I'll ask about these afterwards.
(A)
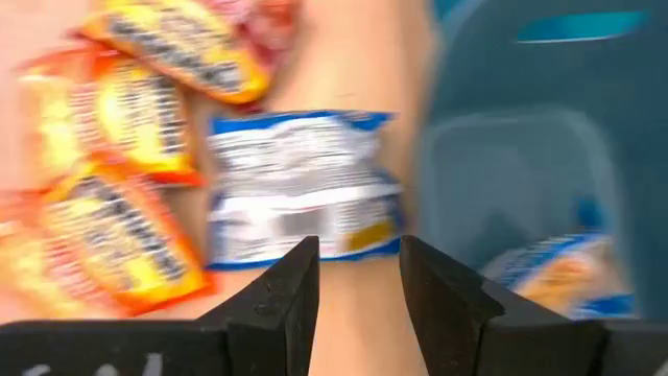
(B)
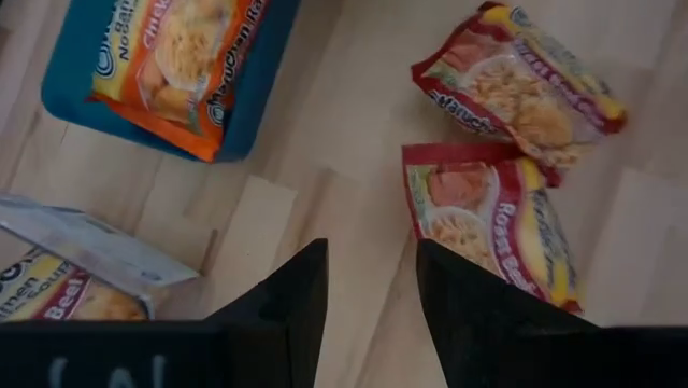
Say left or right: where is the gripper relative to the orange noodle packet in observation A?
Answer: right
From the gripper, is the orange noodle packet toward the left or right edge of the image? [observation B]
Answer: left
